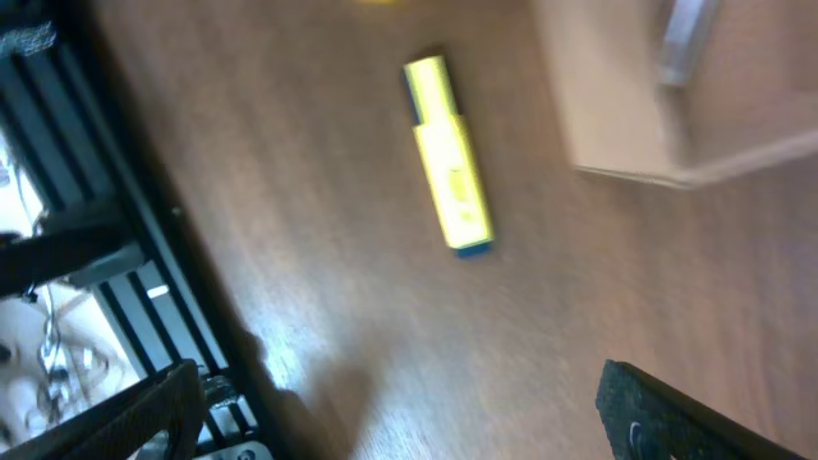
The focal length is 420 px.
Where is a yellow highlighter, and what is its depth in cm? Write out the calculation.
Location: (441, 134)
Opposite edges: (419, 59), (475, 253)
Span in pixels = sqrt((475 - 419)^2 + (253 - 59)^2) = 202 px
Actual span ≈ 11.8 cm
Depth = focal length * actual span / span in pixels = 420 * 11.8 / 202 = 24.5 cm
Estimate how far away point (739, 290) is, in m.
0.267
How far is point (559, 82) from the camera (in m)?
0.241
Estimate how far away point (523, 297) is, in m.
0.270
